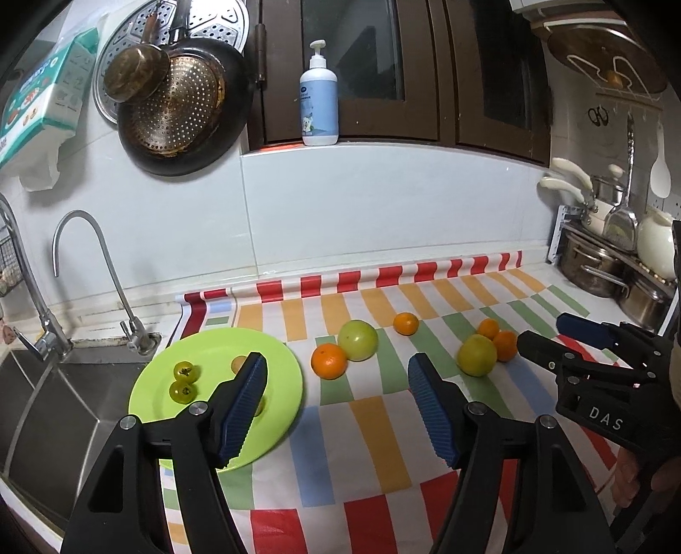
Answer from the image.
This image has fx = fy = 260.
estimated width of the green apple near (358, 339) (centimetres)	4
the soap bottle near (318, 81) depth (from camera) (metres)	0.30
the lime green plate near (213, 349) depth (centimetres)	33
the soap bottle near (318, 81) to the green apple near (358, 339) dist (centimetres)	38
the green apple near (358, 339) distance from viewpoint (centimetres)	30
